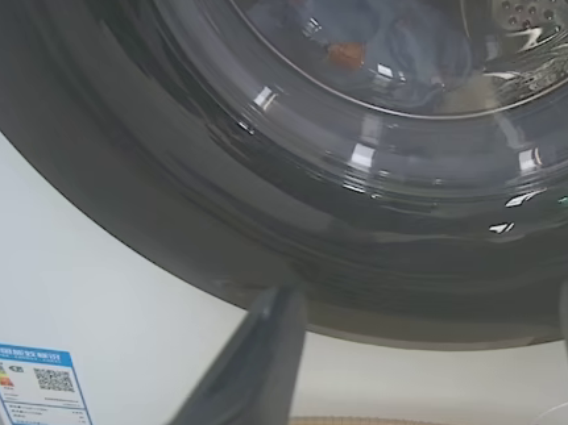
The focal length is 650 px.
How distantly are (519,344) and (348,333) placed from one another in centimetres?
10.0

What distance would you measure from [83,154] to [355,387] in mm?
255

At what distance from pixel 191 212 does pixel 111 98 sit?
6.6cm

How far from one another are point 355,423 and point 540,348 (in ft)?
0.444

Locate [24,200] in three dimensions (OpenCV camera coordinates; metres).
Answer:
(-0.138, -0.007, 0.400)

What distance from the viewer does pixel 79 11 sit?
11.80 inches

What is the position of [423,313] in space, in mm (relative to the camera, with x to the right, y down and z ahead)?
(78, 58, 361)

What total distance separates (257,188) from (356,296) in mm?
81

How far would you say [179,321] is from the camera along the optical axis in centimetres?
44.8

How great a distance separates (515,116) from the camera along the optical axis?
34.8 centimetres

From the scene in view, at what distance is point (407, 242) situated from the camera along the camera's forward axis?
13.72 inches

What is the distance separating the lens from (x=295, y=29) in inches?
14.53

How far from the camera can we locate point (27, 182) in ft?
1.282

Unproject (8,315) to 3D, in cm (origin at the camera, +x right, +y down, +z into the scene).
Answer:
(-16.8, 6.4, 46.3)

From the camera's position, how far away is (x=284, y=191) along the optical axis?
34.5 centimetres

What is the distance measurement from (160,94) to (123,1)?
43 millimetres

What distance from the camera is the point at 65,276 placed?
0.434 meters

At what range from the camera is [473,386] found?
46.2 centimetres
